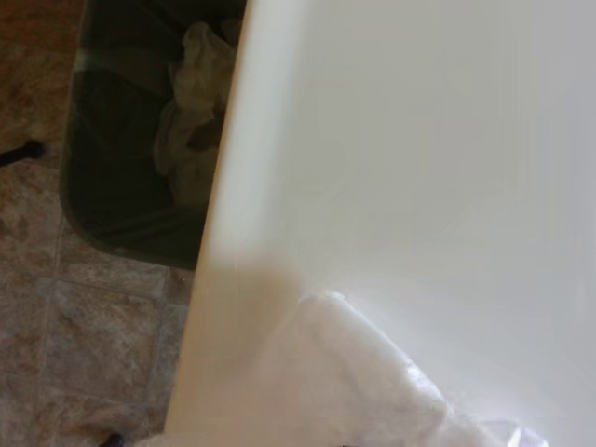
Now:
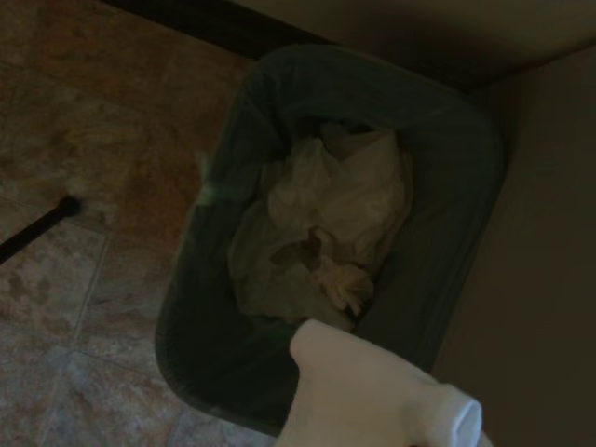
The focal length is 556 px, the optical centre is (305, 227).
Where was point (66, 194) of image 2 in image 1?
[29, 138]
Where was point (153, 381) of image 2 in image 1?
[130, 298]
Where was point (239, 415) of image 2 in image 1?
[141, 253]
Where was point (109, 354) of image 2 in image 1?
[88, 279]
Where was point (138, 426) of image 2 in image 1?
[123, 341]
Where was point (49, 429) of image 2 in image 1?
[47, 354]
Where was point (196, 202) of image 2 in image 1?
[74, 69]
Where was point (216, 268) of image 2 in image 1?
[131, 153]
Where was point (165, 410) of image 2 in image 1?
[145, 323]
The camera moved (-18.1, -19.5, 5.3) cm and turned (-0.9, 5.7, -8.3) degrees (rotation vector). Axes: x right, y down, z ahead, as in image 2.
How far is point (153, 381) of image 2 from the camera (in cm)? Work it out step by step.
Same point in image 1: (130, 298)
Lens distortion: small
Without the rotation = (130, 298) rotated by (0.9, -5.7, 8.3) degrees = (59, 261)
Shift in y = 261 - 381 = -120 px
Pixels from centre = 261 - 227 = 34 px
Depth = (focal length * move down - pixels from centre * move ahead) / shift = (556 * (-19.5) - 34 * 5.3) / (-120) = (-10842 - 180.2) / (-120) = -11022.2 / (-120) = 91.9 cm
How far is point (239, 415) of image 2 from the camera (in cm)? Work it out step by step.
Same point in image 1: (141, 253)
Lens distortion: small
Without the rotation = (141, 253) rotated by (0.9, -5.7, 8.3) degrees = (78, 216)
Shift in y = 216 - 415 = -199 px
Pixels from centre = 216 - 227 = -11 px
Depth = (focal length * move down - pixels from centre * move ahead) / shift = (556 * (-19.5) - (-11) * 5.3) / (-199) = (-10842 - (-58.3)) / (-199) = -10783.7 / (-199) = 54.2 cm
